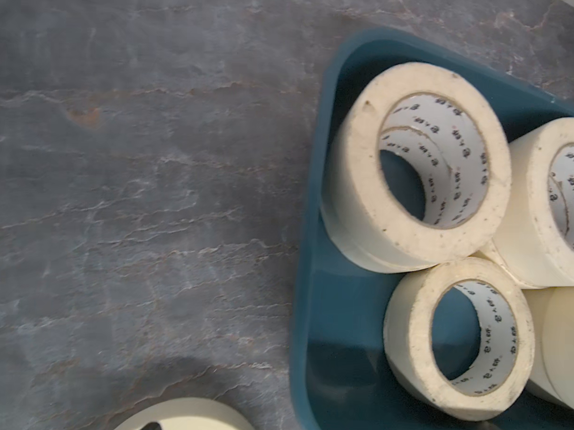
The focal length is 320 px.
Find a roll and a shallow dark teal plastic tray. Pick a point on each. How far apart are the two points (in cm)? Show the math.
Roll: pixel (485, 390), depth ≈ 23.5 cm
Shallow dark teal plastic tray: pixel (347, 403), depth ≈ 23.0 cm
Difference in the image plane ≈ 10.3 cm
Depth difference = 23.5 − 23.0 = 0.5 cm
Total distance = √(difference in the image plane² + depth difference²) = √(10.3² + 0.5²) = 10.3 cm
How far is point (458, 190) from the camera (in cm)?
22.9
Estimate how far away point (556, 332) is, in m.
0.250
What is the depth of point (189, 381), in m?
0.208
